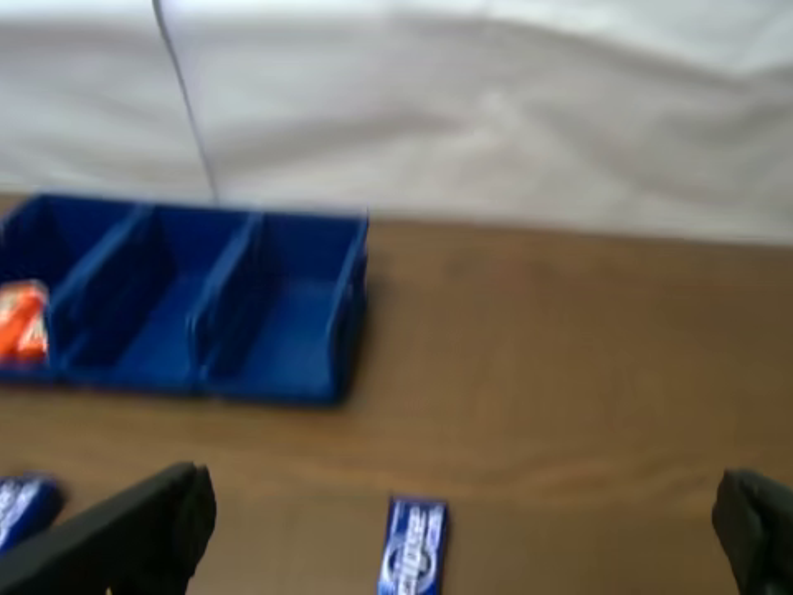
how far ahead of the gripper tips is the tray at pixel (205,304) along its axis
About 25.6 centimeters.
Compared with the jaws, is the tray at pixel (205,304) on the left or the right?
Left.
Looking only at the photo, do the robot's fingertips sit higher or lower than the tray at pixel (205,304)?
Lower.
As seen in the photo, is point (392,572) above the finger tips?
No.
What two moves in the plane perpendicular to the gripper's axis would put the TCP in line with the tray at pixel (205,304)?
Left by 19.1 centimeters, down by 10.7 centimeters.
